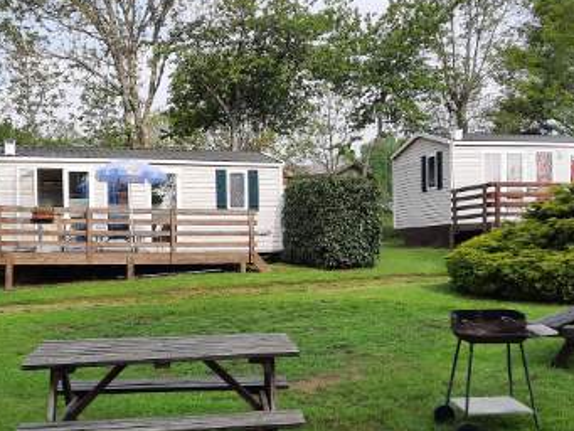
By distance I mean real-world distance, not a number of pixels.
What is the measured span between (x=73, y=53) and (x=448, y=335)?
21.5 m

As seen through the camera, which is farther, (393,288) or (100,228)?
(100,228)

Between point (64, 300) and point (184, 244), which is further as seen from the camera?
point (184, 244)

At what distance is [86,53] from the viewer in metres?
25.1

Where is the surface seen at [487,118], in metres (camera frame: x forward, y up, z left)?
(35.06, 4.87, -10.03)

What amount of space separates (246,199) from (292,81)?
10.4m

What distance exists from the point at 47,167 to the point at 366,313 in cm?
1060

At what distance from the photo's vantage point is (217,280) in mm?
14347

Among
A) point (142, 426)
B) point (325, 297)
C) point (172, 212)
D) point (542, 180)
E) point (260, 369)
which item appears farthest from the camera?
point (542, 180)

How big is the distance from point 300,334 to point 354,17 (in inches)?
941

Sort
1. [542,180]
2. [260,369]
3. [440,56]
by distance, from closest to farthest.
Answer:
[260,369] → [542,180] → [440,56]

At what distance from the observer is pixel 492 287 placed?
10.7 meters

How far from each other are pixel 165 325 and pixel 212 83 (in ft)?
63.5

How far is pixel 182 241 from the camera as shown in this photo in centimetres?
1629

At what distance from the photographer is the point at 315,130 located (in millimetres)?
33239

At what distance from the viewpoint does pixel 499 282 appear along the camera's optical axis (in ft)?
34.9

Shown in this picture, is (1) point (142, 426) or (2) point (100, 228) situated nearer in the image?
(1) point (142, 426)

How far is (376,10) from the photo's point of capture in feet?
97.8

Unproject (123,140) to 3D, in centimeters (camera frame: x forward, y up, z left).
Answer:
(2939, 334, 733)

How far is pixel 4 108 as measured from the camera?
2981cm

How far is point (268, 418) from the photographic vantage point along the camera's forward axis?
355cm

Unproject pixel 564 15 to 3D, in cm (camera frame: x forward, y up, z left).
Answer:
(3322, 941, -1301)

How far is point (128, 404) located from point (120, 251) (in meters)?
10.6
